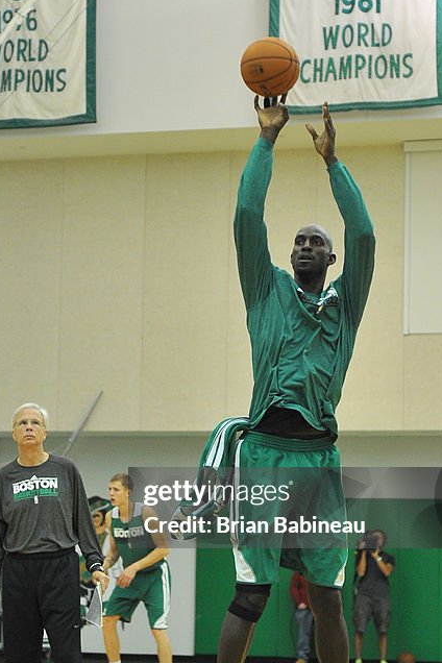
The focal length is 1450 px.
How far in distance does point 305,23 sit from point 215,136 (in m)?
2.14

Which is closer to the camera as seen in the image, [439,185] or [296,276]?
[296,276]

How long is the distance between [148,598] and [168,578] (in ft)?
0.99

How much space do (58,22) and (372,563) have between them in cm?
918

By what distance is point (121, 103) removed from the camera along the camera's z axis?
21399mm

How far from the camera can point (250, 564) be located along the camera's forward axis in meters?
6.11

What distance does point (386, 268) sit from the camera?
2131cm

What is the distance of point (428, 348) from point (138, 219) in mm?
5031

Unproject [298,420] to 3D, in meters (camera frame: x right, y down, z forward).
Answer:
(0.33, 0.38, 6.22)

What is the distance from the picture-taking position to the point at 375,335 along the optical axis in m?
21.3

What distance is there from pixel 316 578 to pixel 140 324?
16.4 m

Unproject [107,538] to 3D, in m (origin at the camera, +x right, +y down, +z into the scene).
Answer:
(-1.16, 2.11, 14.79)

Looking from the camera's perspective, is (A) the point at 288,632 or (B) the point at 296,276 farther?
(A) the point at 288,632

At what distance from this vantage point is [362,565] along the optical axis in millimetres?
20831

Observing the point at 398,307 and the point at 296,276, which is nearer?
the point at 296,276

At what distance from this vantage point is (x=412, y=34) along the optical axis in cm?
2006

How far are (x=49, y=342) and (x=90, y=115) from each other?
3746mm

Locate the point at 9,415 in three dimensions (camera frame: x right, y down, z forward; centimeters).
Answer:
(-335, 133, 2299)

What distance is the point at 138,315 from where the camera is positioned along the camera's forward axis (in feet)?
73.6

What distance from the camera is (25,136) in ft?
72.1

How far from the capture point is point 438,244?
68.9 ft
